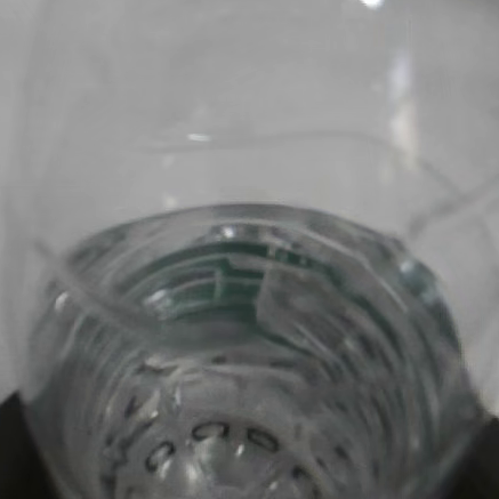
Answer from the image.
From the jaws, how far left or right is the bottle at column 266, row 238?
right 14mm
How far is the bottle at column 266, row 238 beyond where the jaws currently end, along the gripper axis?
approx. 92mm
